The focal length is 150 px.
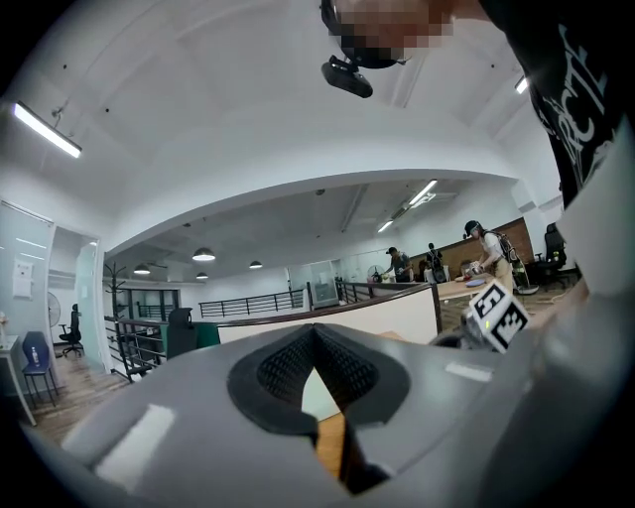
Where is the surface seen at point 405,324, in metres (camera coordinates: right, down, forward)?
(0.700, 0.572, 1.026)

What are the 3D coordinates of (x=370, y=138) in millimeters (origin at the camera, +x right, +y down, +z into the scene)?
(628, -1357, 1457)

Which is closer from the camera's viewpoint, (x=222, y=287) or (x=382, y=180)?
(x=382, y=180)

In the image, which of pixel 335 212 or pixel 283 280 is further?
pixel 283 280

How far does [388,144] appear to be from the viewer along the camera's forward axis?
1.443m

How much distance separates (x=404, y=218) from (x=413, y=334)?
20.104 ft

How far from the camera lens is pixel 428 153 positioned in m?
1.428

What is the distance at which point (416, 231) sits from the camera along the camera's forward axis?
5727mm

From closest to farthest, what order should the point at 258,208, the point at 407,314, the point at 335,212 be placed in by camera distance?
the point at 407,314
the point at 258,208
the point at 335,212

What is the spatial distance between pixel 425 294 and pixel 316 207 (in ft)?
13.801

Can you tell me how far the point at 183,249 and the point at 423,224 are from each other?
984.4 cm

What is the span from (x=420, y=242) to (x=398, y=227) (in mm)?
1420

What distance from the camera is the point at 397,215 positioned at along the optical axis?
4730 millimetres

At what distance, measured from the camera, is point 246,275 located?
23.930 ft

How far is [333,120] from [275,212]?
10.922 feet

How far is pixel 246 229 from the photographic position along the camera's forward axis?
4.988 meters

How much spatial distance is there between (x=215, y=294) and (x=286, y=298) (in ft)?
12.987

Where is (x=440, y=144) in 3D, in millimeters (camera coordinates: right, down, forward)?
(1716, -1528, 1462)

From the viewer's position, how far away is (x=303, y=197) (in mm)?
4091

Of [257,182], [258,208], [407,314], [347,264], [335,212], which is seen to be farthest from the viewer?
[347,264]

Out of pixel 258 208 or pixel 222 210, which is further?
pixel 258 208

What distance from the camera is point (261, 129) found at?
149.0cm

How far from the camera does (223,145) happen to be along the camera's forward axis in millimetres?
1452
